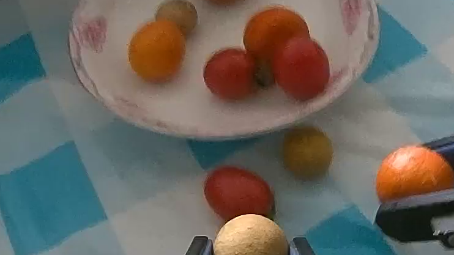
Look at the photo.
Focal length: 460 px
Which side of the image would the red tomato at column 237, row 190 move toward on its way to the yellowish longan, the left or the right? right
Compared to the red tomato at column 237, row 190, which way vertically is the yellowish longan in the image, down or up? up
So the gripper opens to 4.7 cm. Is the yellowish longan too wide for it? Answer yes or no. no
